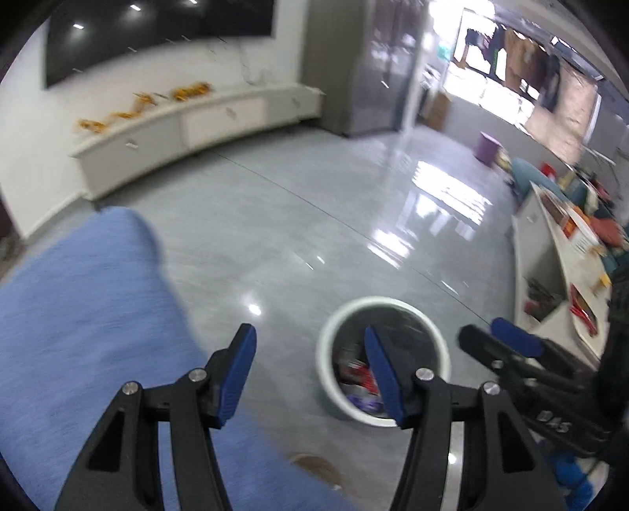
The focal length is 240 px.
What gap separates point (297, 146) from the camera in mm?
1614

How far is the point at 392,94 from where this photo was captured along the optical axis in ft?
6.041

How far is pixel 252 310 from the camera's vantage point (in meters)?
0.720

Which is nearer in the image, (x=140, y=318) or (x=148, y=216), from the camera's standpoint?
(x=140, y=318)

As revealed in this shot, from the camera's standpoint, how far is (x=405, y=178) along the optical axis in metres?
1.478

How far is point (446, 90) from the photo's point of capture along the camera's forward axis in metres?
2.579

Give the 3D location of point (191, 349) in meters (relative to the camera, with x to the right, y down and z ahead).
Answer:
(-0.098, 0.069, 0.171)

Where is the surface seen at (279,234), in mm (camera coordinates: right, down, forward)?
(-129, -123, 961)

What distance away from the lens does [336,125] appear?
179.3 cm

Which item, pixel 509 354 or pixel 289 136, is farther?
pixel 289 136

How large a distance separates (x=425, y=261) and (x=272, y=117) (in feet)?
4.635

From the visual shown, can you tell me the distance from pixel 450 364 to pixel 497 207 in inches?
62.70

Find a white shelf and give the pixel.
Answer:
[550,267]

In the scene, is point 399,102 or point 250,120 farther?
point 399,102

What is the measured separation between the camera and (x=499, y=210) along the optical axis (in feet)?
4.914

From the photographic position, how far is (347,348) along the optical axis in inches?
20.68

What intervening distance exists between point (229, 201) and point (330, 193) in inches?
20.04

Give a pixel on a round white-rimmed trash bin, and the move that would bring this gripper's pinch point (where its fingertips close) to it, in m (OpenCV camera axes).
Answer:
[328, 346], offset (0.030, 0.104, 0.261)

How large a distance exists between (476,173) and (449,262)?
1780mm
